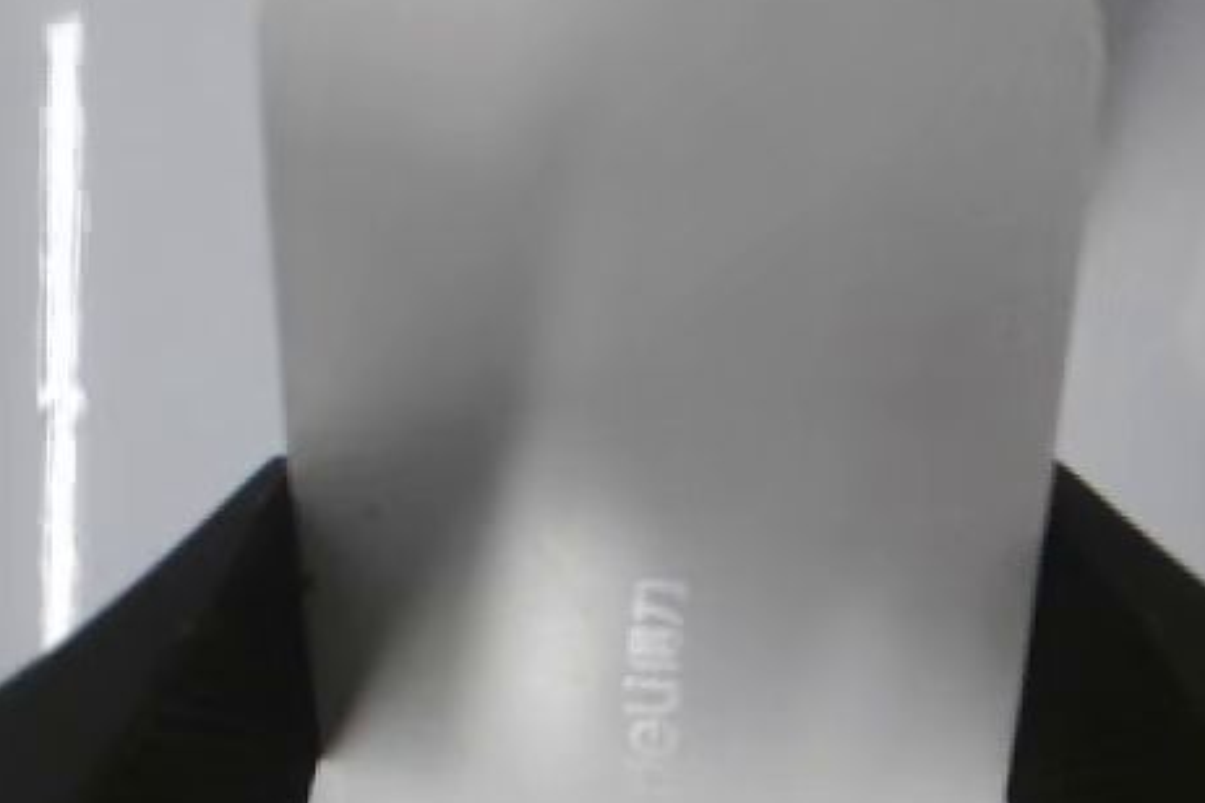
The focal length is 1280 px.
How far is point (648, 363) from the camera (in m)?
0.092
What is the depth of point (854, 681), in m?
0.100
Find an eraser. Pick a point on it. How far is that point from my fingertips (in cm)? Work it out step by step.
Where the fingertips would meet: at (655, 534), depth: about 12.1 cm
Eraser: at (676, 267), depth: about 9.0 cm
Ahead = object depth - fingertip depth = 9.0 - 12.1 = -3.1 cm
Right of the fingertips: about 0.2 cm
Down from the fingertips: about -2.5 cm
Total distance = sqrt(ahead^2 + right^2 + down^2) = sqrt((-3.1)^2 + 0.2^2 + (-2.5)^2) = 4.0 cm
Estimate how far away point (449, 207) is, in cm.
9.0
